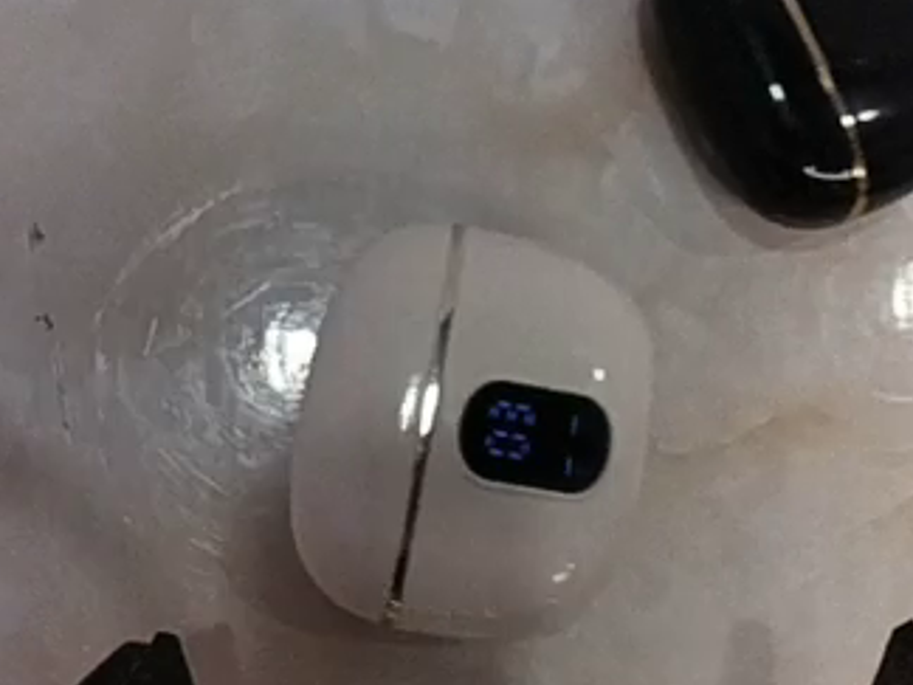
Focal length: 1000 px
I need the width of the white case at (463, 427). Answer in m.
Around 0.043 meters, I'd say.
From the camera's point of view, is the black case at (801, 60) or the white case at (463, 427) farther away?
My answer is the black case.
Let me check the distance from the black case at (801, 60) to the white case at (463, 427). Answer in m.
About 0.071 meters.
